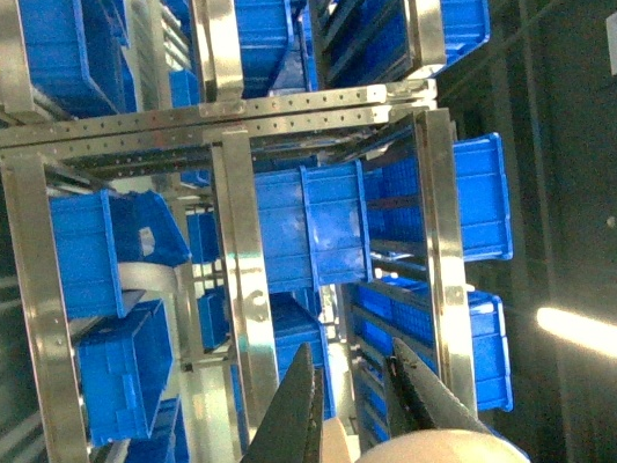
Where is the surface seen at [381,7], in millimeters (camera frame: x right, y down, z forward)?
(255, -787, 1658)

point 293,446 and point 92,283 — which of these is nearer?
point 293,446

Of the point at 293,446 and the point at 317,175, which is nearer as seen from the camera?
the point at 293,446

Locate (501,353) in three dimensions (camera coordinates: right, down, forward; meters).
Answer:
(0.565, 0.359, 1.342)

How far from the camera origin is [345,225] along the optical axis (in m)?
1.412

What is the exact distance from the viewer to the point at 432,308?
1.200m

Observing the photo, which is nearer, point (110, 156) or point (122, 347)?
point (122, 347)

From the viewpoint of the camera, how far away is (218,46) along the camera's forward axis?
1334 millimetres

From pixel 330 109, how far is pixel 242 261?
59.1 cm

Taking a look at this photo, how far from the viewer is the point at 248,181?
1296mm

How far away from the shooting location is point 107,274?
3.562 ft

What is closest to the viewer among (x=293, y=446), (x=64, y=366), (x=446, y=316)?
(x=293, y=446)

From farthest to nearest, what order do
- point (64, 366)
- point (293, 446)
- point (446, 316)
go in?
point (446, 316) → point (64, 366) → point (293, 446)

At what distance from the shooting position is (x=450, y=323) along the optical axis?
4.106ft

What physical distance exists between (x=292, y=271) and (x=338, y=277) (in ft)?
0.456

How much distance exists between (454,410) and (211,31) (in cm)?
139.5

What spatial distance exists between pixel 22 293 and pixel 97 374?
0.250 m

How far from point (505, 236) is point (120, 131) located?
125.3 centimetres

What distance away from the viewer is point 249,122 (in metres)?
1.451

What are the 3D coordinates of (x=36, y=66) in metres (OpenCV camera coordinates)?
(-0.631, -0.383, 1.079)

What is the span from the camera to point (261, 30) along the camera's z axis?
1.373 meters

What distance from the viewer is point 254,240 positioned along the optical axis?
1.273m

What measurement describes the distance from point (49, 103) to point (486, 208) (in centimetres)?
133.2
